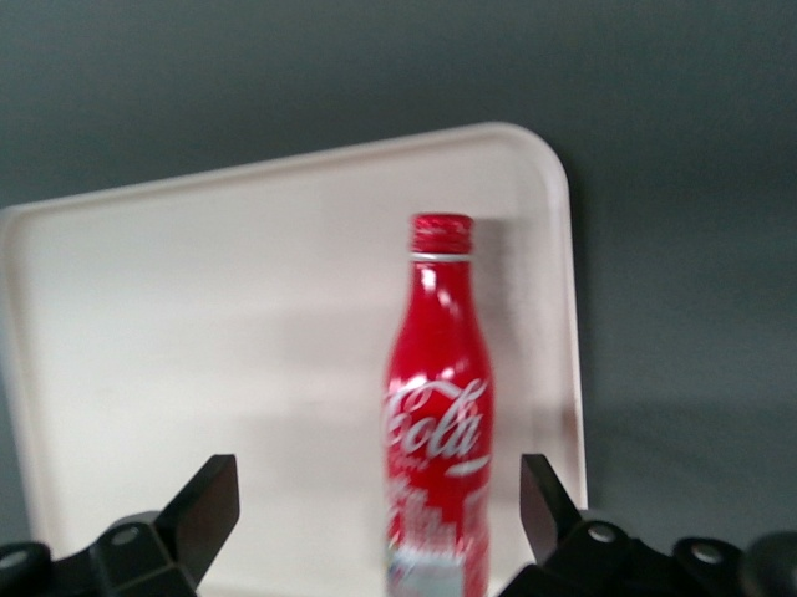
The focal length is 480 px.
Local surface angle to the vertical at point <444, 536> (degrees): 69°
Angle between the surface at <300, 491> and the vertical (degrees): 90°
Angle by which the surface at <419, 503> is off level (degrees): 6°
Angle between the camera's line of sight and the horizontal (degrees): 72°
